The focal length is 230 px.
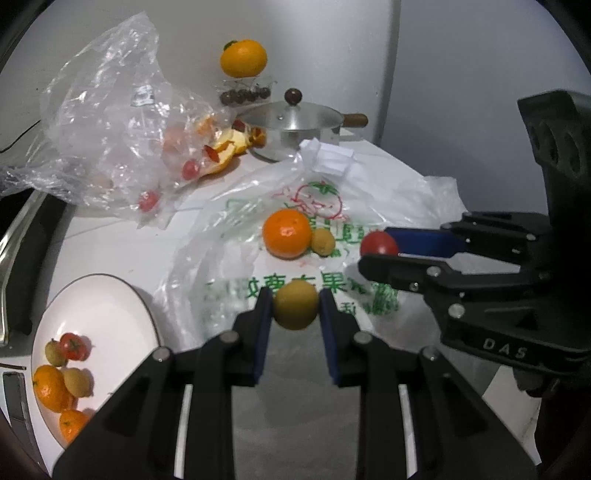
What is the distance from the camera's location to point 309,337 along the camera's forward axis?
0.161 m

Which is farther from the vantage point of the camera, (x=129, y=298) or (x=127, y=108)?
(x=127, y=108)

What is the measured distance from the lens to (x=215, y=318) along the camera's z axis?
16.7 centimetres

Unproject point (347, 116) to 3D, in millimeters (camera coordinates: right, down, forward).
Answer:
(97, -220, 355)

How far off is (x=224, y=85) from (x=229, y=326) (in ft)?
1.479

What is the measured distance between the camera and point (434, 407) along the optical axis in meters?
0.041

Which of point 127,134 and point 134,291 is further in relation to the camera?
point 127,134

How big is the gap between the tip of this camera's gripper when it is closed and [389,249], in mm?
67

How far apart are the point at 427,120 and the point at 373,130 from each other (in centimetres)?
42.0

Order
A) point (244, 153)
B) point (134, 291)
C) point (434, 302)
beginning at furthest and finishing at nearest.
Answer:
point (244, 153) > point (134, 291) > point (434, 302)

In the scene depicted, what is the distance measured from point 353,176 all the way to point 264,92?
1.052 ft

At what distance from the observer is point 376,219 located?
8.99 inches

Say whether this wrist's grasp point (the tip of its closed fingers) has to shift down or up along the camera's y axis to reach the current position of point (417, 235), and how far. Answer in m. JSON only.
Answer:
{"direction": "up", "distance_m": 0.037}

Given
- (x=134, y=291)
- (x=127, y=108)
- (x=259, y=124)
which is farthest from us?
(x=259, y=124)

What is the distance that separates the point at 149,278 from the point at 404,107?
60.3 centimetres

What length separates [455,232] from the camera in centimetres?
12.0

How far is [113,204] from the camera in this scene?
0.236 metres

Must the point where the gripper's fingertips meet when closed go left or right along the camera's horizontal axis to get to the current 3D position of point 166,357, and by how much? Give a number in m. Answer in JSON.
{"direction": "left", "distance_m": 0.045}

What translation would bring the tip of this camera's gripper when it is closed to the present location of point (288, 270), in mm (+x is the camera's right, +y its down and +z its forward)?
(-4, -6, 73)

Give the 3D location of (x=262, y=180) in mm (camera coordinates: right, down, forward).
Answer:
(-30, -56, 212)

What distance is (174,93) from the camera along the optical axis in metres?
0.230

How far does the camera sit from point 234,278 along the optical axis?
194 millimetres

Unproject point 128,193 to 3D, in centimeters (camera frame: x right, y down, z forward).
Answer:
(-20.9, -5.7, 22.7)

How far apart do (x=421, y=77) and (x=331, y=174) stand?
1.347 feet

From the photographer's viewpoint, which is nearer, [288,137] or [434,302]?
[434,302]

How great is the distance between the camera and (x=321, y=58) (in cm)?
49.7

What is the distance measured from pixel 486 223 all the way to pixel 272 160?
30.4cm
